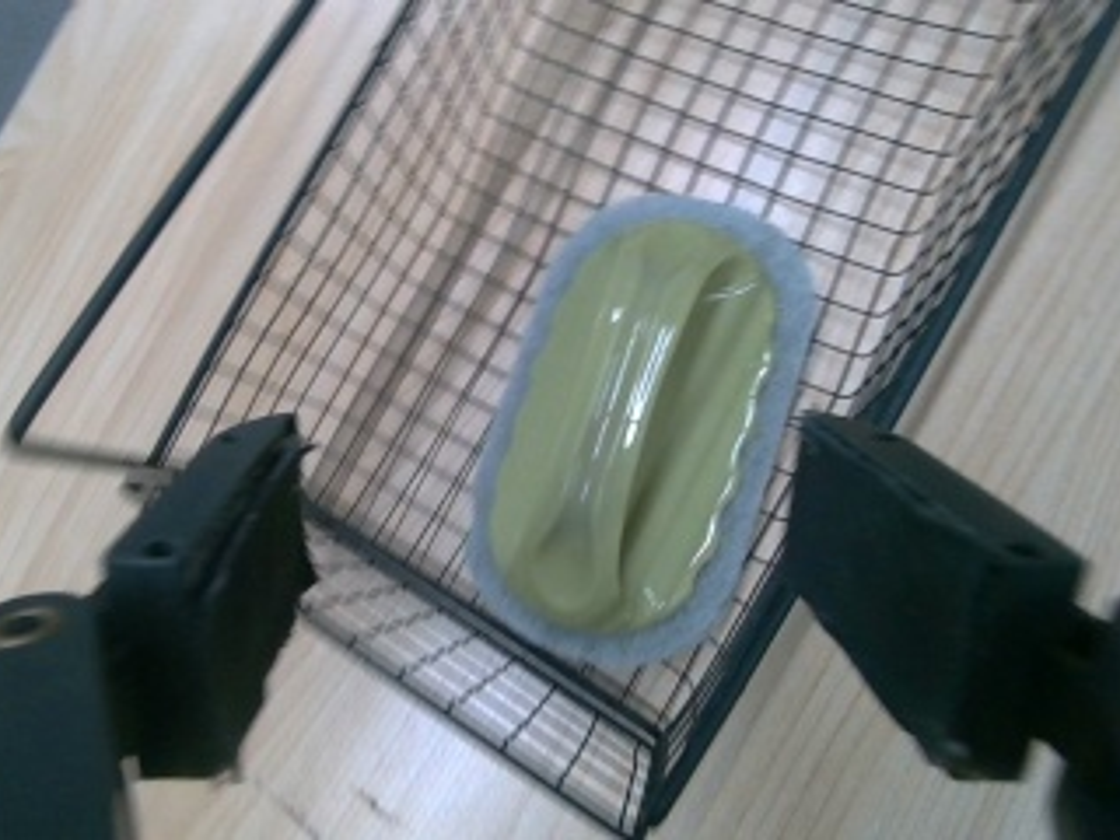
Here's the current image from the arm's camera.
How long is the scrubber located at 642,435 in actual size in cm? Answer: 13.1 cm
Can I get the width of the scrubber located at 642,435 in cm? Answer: 7.6 cm
